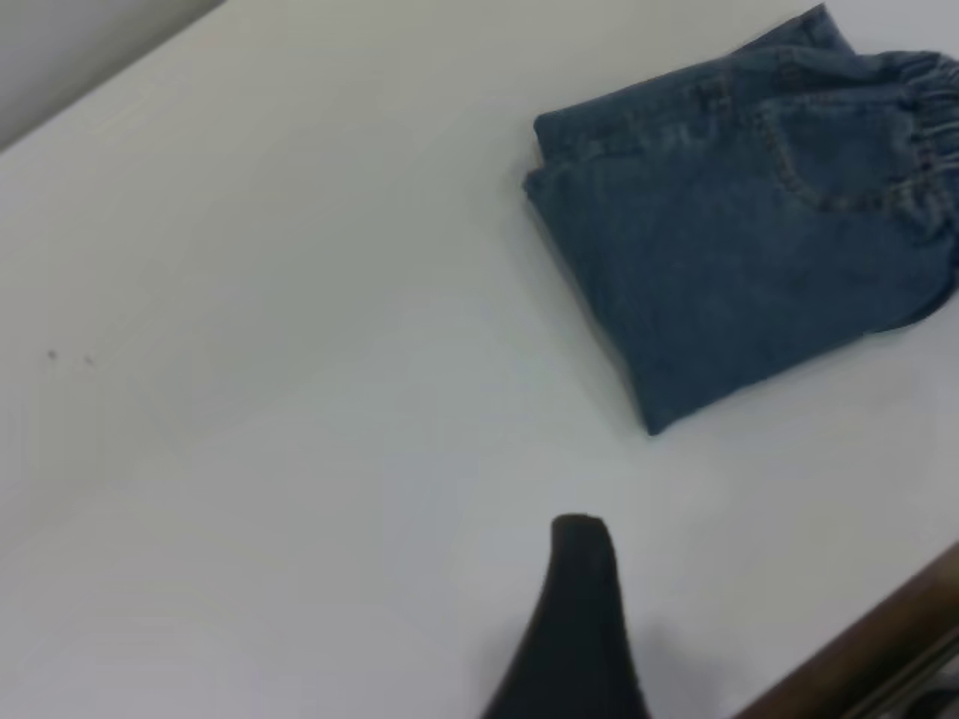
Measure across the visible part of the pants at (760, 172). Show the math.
Physical span ~ 18.4 cm
Opposite edges: (713, 61), (836, 347)
Apparent span = sqrt((836 - 713)**2 + (347 - 61)**2) = 311 px
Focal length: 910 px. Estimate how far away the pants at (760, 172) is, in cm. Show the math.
Depth = focal length * physical span / apparent span = 910 * 18.4 / 311 = 53.8 cm
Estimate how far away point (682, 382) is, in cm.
51.8
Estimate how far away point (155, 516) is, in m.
0.532
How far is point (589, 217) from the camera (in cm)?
52.8
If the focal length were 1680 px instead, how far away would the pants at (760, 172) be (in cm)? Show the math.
Depth = focal length * physical span / apparent span = 1680 * 18.4 / 311 = 99.4 cm
